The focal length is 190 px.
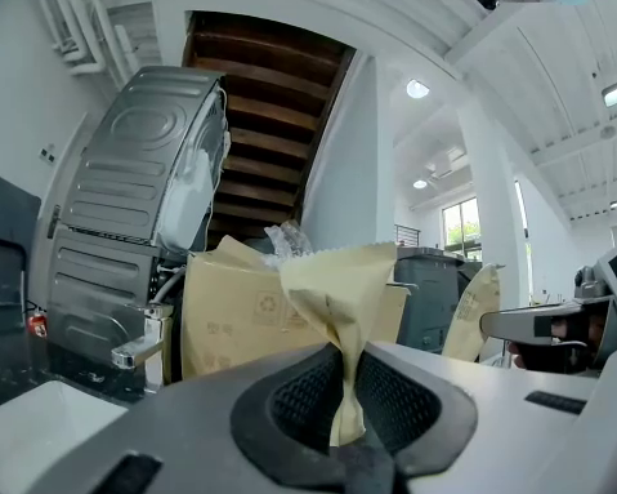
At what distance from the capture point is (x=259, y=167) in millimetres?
1823

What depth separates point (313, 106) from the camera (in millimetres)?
1450

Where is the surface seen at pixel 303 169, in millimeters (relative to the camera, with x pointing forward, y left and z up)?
(1851, 63, 758)

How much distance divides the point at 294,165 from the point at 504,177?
175.5 cm

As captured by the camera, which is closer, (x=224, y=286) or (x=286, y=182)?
(x=224, y=286)

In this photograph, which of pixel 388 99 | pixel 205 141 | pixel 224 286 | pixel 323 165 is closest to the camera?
pixel 224 286

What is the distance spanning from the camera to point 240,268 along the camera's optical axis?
38.8 centimetres

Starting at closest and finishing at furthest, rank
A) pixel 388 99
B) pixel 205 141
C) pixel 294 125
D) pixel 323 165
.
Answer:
pixel 205 141 → pixel 388 99 → pixel 294 125 → pixel 323 165

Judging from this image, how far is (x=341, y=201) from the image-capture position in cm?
117.3

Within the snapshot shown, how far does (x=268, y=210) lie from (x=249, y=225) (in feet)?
1.01

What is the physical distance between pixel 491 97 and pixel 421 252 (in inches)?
73.33

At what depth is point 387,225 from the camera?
771mm

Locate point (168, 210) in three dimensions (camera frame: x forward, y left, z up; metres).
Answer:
(0.644, 0.511, 0.129)

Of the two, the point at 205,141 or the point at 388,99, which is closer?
the point at 205,141

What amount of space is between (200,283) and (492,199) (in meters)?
1.55

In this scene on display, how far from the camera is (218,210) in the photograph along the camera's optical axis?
81.72 inches

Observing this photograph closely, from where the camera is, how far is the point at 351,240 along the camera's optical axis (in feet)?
3.21

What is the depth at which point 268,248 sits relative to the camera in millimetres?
1322

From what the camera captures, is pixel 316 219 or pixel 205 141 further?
pixel 316 219

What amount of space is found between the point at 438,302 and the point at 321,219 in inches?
41.18

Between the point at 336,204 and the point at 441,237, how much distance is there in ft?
11.29

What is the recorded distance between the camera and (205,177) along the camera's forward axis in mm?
857

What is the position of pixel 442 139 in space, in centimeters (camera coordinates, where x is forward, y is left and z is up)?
(264.1, -226.1, 190.9)
